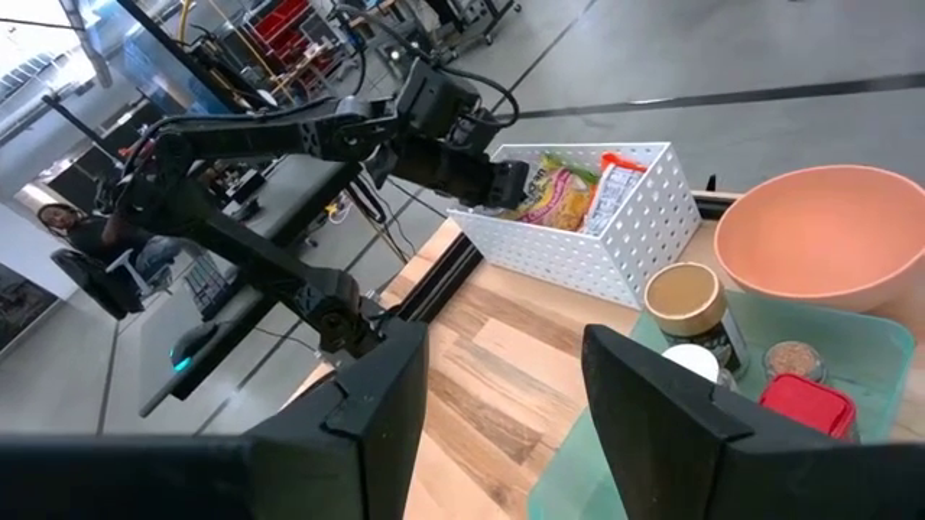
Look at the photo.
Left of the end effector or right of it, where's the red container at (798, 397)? Right.
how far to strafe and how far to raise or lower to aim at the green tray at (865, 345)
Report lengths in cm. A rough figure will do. 29 centimeters to the right, 13 centimeters down.
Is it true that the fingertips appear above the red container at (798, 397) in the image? Yes.
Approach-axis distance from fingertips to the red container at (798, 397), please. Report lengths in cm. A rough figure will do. 16 centimeters.
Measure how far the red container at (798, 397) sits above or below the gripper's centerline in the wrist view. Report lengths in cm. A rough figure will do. 14 centimeters down.
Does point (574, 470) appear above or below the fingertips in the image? Below.
